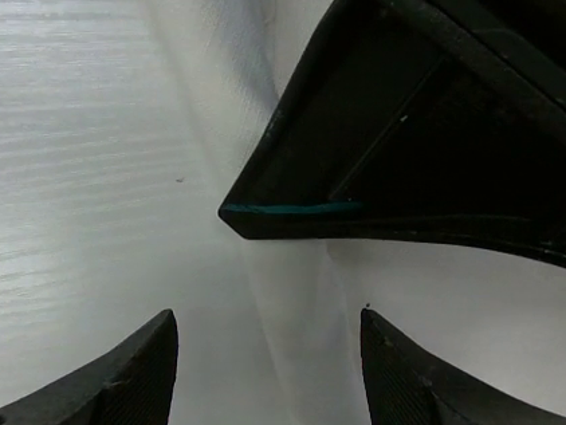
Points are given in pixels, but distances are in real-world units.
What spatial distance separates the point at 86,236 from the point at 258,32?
0.083 metres

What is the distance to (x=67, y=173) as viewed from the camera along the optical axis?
0.158m

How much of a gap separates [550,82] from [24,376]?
0.537 feet

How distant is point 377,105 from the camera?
0.372ft

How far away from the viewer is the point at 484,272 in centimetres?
20.3

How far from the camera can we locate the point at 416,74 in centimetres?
10.6

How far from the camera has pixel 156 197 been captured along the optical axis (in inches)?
6.55

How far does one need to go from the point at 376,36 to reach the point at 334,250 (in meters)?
0.093

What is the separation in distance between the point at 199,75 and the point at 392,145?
7.3 centimetres

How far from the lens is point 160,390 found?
0.388 ft

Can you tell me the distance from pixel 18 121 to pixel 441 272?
6.02 inches

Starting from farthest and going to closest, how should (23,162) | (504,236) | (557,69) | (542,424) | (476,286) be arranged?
1. (476,286)
2. (23,162)
3. (504,236)
4. (557,69)
5. (542,424)

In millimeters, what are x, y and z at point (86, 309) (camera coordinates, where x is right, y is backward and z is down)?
(-63, -164, 31)

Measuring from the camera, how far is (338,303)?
188 millimetres

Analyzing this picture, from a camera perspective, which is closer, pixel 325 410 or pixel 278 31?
pixel 278 31

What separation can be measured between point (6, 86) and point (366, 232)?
0.363 ft

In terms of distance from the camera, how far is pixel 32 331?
0.161 metres

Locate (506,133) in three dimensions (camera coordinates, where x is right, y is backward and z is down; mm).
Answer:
(44, -105, -15)

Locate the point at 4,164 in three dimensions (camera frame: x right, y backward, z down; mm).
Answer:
(-82, -153, -14)

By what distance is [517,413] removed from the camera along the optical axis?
0.074m

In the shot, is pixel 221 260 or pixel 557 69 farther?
pixel 221 260

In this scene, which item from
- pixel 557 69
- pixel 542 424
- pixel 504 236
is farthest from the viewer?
pixel 504 236

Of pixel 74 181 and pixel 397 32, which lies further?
pixel 74 181
